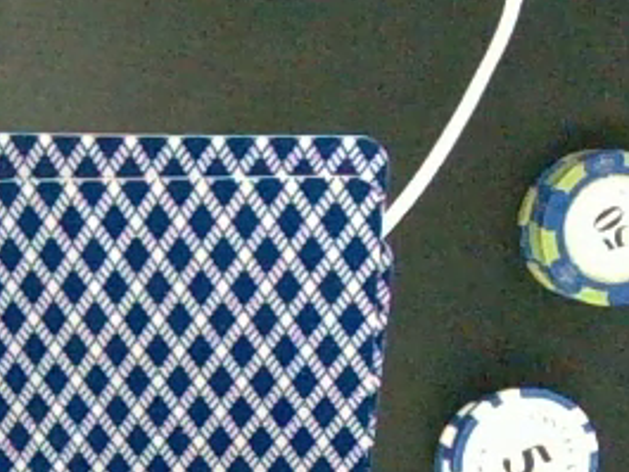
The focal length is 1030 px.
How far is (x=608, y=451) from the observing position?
0.306 metres

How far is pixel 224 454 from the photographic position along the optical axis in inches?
3.88

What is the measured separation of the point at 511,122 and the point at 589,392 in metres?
0.077

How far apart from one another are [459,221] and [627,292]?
4.7cm

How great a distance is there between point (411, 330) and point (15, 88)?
123 mm

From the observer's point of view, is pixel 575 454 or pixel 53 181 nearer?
pixel 53 181

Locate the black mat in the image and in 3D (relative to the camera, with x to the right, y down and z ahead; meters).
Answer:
(179, 36), at (-0.036, -0.051, 0.269)

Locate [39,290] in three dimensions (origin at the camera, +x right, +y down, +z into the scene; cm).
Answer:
(-2.6, 0.5, 9.4)

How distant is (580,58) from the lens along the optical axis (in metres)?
0.302

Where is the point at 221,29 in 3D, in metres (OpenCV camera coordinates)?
(-0.025, -0.053, 0.272)

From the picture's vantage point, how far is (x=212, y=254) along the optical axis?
3.78 inches

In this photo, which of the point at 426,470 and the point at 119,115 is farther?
the point at 426,470

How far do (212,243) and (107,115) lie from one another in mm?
176

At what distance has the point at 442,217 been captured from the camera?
0.291 meters

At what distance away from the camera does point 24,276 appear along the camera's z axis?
94 millimetres

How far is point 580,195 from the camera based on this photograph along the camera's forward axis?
29.2cm

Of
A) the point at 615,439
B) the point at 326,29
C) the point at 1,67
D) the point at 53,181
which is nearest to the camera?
the point at 53,181

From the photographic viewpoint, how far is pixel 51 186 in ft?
0.306
